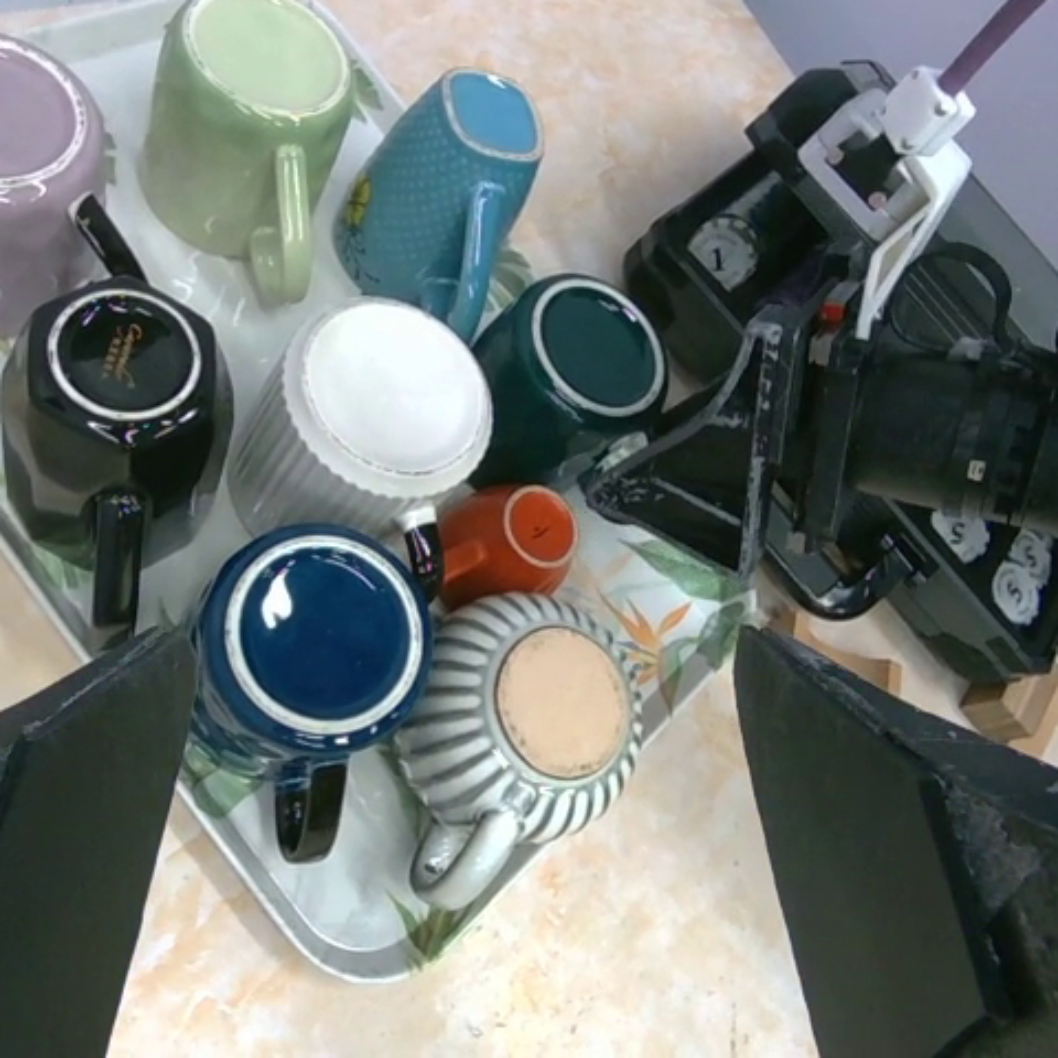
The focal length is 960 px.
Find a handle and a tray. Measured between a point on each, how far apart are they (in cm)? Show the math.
Handle: at (455, 865), depth ≈ 35.5 cm
Tray: at (371, 935), depth ≈ 38.7 cm
Difference in the image plane ≈ 5.3 cm
Depth difference = 38.7 - 35.5 = 3.2 cm
Straight-line distance = √(difference in the image plane² + depth difference²) = √(5.3² + 3.2²) = 6.2 cm
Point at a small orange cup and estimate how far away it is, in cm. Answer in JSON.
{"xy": [505, 530], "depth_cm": 40.8}
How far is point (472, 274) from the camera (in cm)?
43.2
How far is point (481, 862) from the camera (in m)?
0.353
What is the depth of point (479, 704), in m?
0.358
